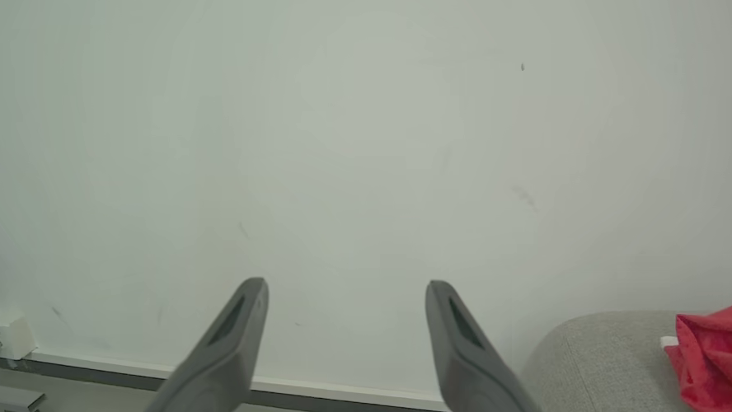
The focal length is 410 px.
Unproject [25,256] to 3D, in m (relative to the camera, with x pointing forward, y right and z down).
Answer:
(0.771, -0.689, 0.099)

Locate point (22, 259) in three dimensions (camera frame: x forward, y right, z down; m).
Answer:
(0.774, -0.700, 0.104)

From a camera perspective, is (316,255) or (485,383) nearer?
(485,383)

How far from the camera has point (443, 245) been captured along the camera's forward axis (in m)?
0.603

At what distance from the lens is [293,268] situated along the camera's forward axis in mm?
662

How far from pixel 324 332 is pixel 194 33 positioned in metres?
0.500

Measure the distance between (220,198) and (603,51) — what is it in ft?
1.838

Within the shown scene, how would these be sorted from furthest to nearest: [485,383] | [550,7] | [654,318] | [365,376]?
[365,376]
[550,7]
[654,318]
[485,383]

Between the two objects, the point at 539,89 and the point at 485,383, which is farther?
the point at 539,89

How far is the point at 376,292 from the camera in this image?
645 mm

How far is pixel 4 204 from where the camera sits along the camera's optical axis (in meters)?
0.742

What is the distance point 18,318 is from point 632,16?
1.198 metres

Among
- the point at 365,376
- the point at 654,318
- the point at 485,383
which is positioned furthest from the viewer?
the point at 365,376

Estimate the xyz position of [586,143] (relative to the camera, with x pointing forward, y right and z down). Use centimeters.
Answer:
(53.1, 27.8, -7.7)

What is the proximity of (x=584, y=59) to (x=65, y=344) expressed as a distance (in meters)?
1.085

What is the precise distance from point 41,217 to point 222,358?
879mm

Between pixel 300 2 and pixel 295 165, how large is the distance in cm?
20.9

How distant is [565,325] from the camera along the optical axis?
1.519ft

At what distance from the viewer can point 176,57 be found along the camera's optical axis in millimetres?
603

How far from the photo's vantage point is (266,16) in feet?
1.855

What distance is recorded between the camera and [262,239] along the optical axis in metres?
0.658

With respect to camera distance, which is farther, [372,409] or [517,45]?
[372,409]

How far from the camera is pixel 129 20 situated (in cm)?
60.2
